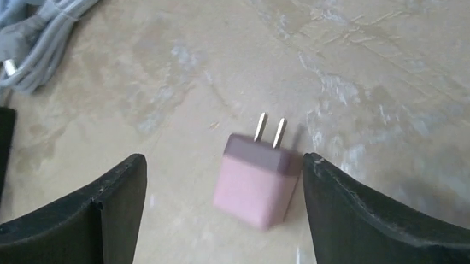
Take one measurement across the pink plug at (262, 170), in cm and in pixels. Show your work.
Physical size ≈ 4.4 cm
Opposite edges: (223, 157), (296, 182)
Size in the image = √((296 - 223)² + (182 - 157)²) = 77 px
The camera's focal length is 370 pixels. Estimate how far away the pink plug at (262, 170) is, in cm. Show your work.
Depth = focal length · physical size / size in the image = 370 · 4.4 / 77 = 21.1 cm
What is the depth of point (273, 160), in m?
0.200
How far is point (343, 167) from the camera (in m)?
0.209
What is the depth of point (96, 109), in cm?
31.3
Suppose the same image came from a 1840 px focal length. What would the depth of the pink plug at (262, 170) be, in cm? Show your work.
Depth = focal length · physical size / size in the image = 1840 · 4.4 / 77 = 105.1 cm
